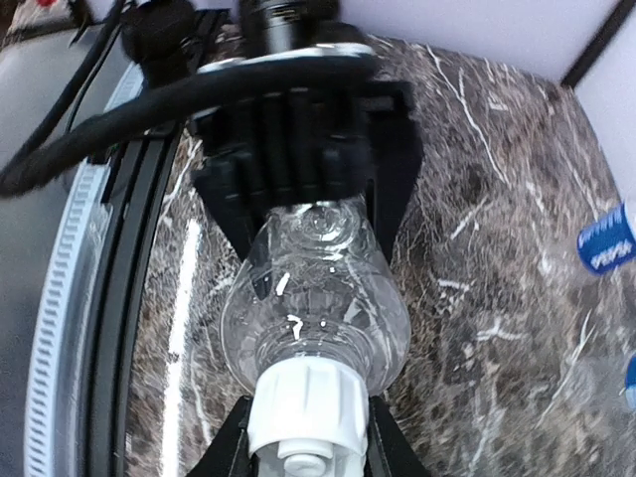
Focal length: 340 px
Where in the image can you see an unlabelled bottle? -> (315, 298)
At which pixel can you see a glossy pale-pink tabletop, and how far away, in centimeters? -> There isn't a glossy pale-pink tabletop in this view.
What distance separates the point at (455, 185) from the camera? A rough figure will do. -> 39 cm
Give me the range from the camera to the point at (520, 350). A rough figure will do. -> 31 cm
